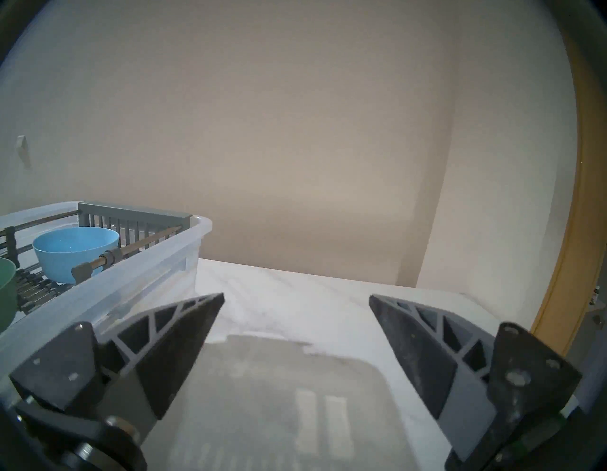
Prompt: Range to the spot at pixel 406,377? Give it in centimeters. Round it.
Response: The spot at pixel 406,377 sits about 39 cm away.

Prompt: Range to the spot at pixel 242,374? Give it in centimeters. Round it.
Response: The spot at pixel 242,374 sits about 36 cm away.

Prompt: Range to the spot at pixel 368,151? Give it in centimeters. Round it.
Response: The spot at pixel 368,151 sits about 95 cm away.

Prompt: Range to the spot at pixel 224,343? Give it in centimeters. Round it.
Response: The spot at pixel 224,343 sits about 42 cm away.

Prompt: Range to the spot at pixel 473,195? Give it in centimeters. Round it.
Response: The spot at pixel 473,195 sits about 82 cm away.

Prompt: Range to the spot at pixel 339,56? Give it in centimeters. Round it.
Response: The spot at pixel 339,56 sits about 85 cm away.

